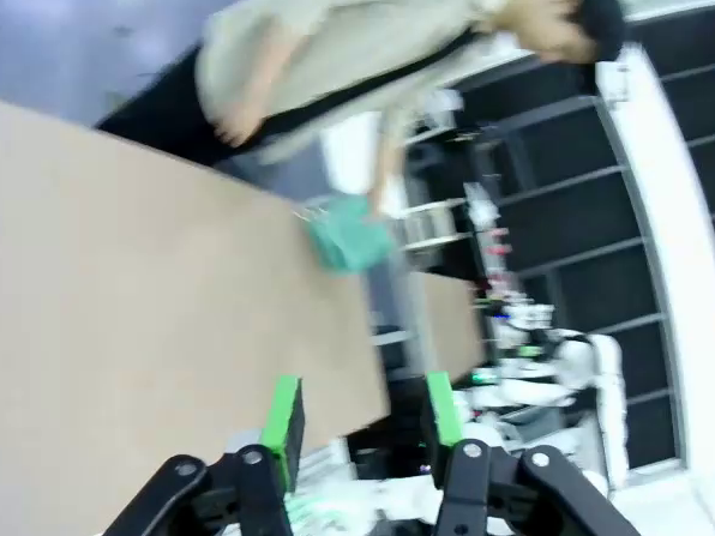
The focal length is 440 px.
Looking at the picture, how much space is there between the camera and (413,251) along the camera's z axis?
4061mm

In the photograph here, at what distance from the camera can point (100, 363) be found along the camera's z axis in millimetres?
519

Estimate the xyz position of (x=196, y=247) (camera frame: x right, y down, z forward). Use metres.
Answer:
(-0.290, -0.038, 0.748)

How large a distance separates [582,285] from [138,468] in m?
4.221

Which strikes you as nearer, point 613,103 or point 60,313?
point 60,313

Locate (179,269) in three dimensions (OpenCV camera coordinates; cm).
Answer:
(-30.4, 0.0, 70.2)

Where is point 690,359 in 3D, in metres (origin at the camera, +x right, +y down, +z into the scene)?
(3.186, 0.839, 3.237)

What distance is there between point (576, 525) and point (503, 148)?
4626mm

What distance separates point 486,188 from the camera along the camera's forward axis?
4.338 metres

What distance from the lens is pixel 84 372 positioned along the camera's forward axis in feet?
1.620

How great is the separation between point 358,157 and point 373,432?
4.640ft

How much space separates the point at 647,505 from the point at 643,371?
1360 millimetres

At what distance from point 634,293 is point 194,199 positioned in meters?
4.164

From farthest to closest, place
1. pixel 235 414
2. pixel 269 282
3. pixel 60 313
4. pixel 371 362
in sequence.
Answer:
pixel 371 362, pixel 269 282, pixel 235 414, pixel 60 313

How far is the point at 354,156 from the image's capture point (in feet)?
5.000

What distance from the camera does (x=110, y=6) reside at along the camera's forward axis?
161.7cm

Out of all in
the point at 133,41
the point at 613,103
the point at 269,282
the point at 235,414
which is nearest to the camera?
the point at 235,414

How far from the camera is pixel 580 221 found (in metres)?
3.910

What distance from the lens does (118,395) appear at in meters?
0.530

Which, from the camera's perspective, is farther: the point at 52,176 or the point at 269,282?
the point at 269,282

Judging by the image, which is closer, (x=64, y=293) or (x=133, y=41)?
(x=64, y=293)

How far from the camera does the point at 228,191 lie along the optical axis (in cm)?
86.8

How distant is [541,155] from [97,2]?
4014mm
